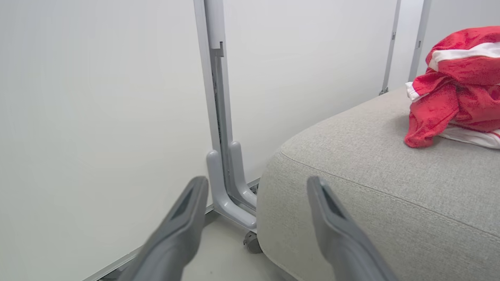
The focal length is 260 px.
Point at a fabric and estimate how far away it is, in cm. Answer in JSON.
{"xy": [490, 62], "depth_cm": 32.0}
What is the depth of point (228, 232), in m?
0.77
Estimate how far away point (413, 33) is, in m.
1.19
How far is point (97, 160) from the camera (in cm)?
49.1
